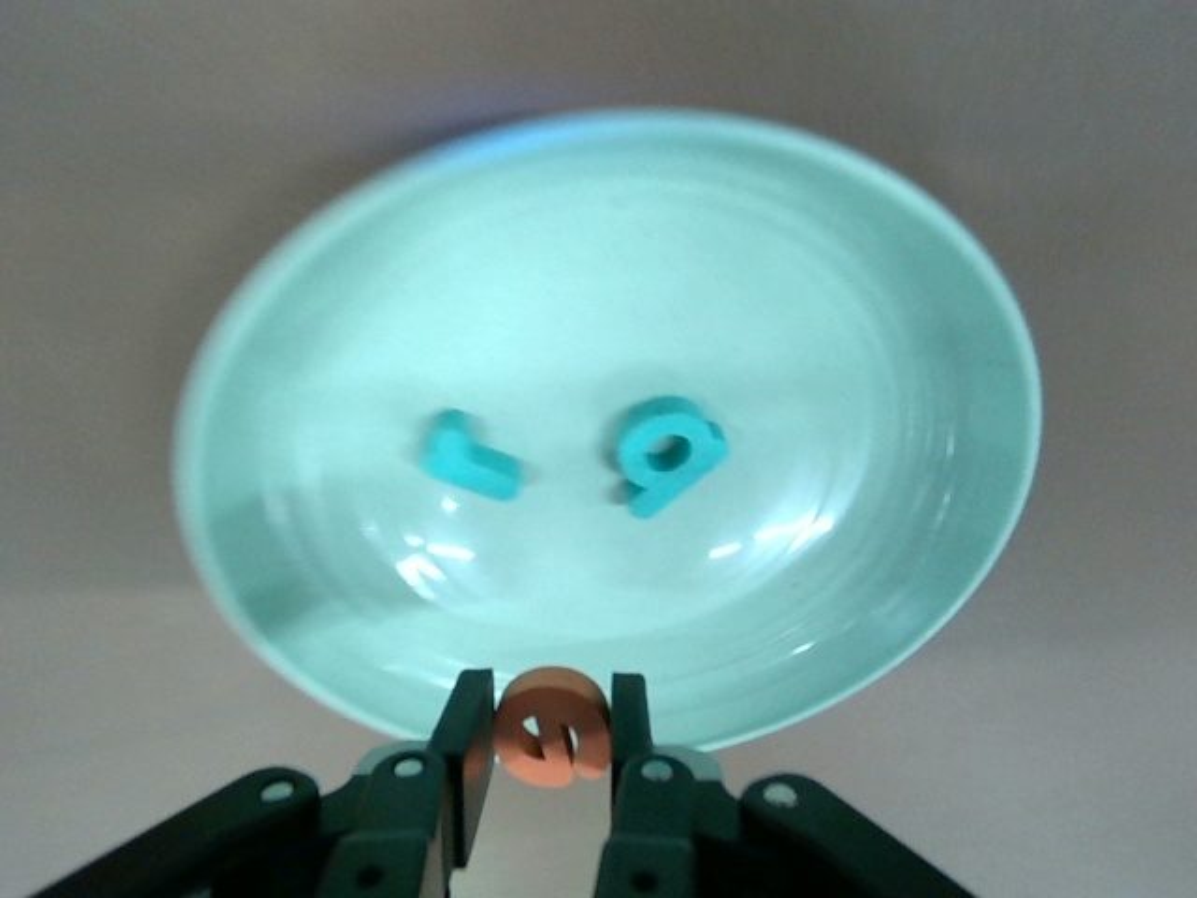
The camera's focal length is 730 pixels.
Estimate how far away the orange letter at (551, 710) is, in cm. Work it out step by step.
True size ≈ 2.5 cm
Endpoints: (551, 668), (551, 786)
Size in the image = 786 − 668 = 118 px
Depth = focal length × true size / size in the image = 730 × 2.5 / 118 = 15.5 cm
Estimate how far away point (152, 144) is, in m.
0.14
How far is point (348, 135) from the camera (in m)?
0.14
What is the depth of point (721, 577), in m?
0.22
